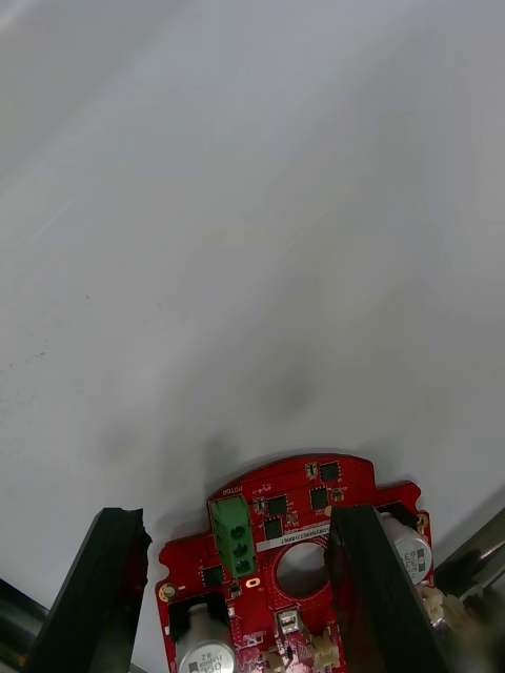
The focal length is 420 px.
How far is the spot at [299, 633] from me, looking through this camera (centimeters)?
Answer: 13.1
is the spot at [277, 243] further away than 20 centimetres from cam
Yes or no?
Answer: No.
What depth would a depth sensor at the camera report for the spot at [336, 103] (centimeters)?
Answer: 10.6
Given the spot at [343, 589] and the spot at [91, 475], return the one farther from the camera.
Answer: spot at [91, 475]
Could you estimate how far the spot at [351, 89] is from the camera (centimeters)?
Answer: 10.6
Give me the depth of the spot at [198, 73]. [centimeters]
Answer: 9.8
Let me check the distance from the spot at [91, 475] to the spot at [343, 589]. [centimeters]
Answer: 7.2
